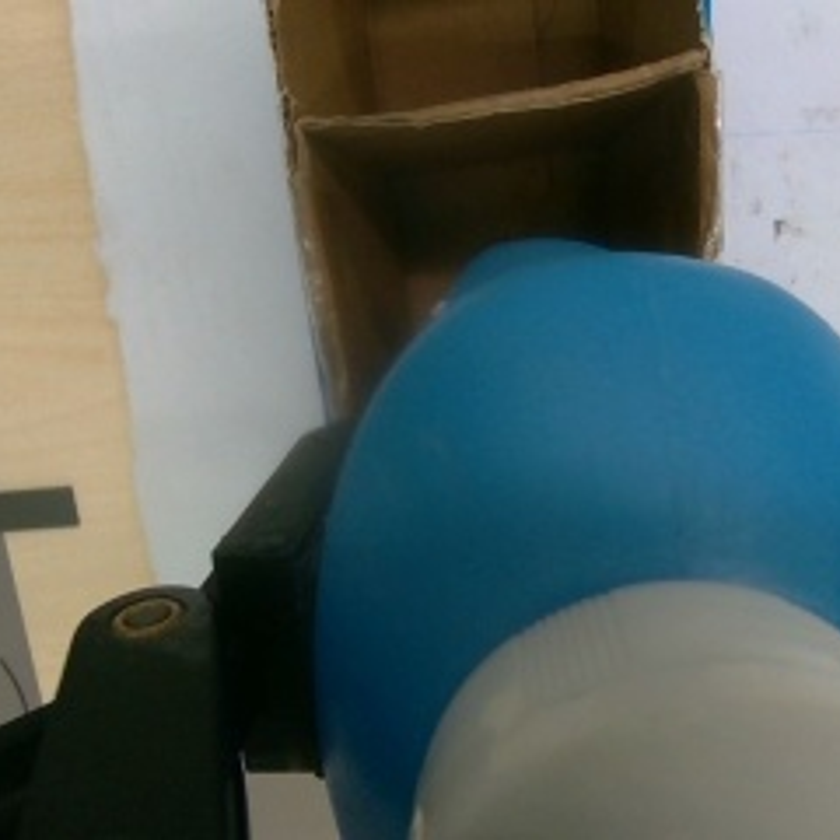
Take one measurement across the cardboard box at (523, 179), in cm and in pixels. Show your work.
Physical size ≈ 9.9 cm
Edges: (298, 208), (715, 156)
Size in pixels = √((715 − 298)² + (208 − 156)²) = 420 px
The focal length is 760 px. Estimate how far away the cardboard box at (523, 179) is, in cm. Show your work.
Depth = focal length × physical size / size in pixels = 760 × 9.9 / 420 = 17.9 cm
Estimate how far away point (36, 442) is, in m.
0.378
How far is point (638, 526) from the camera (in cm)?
6.8
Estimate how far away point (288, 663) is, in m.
0.078
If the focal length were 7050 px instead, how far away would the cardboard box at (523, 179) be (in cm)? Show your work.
Depth = focal length × physical size / size in pixels = 7050 × 9.9 / 420 = 166.2 cm
